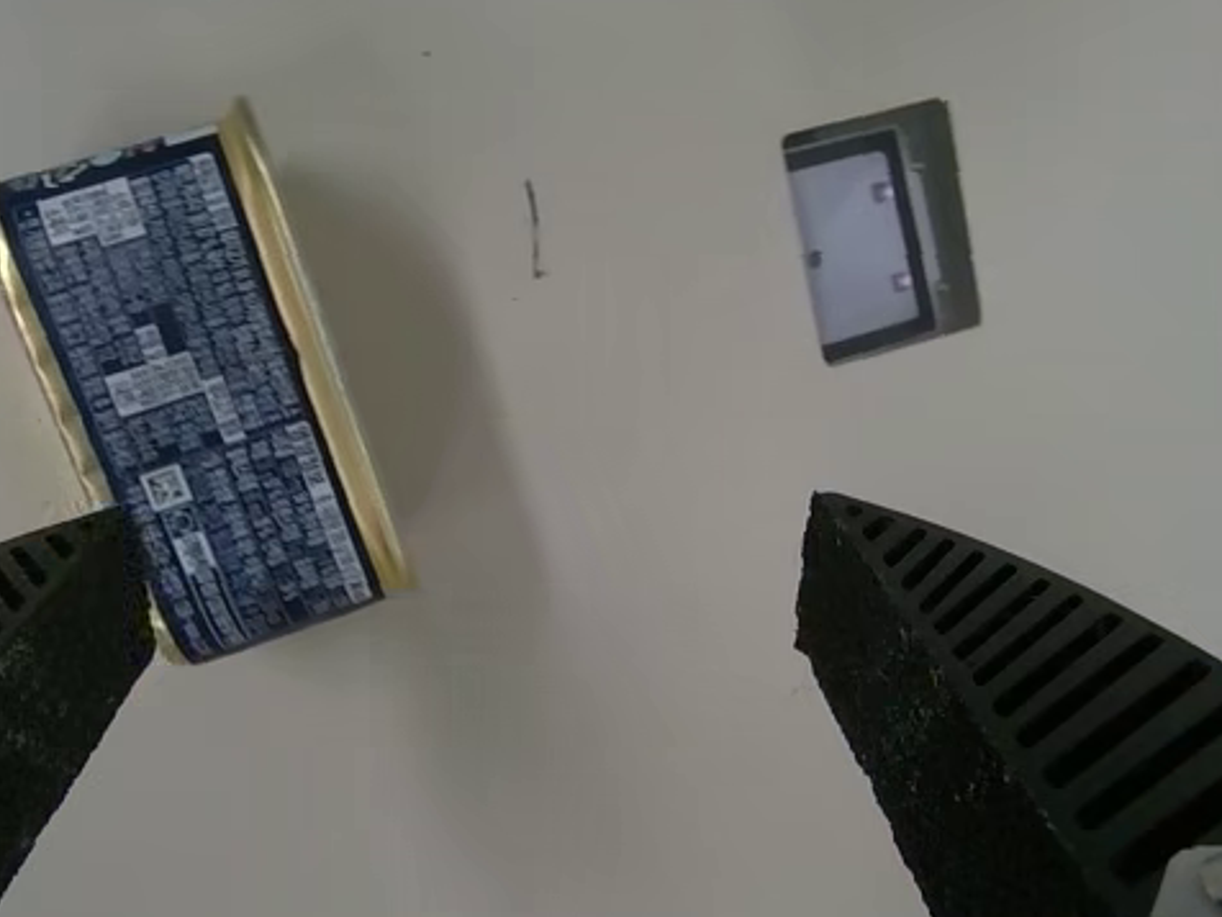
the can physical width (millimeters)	49
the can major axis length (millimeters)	91
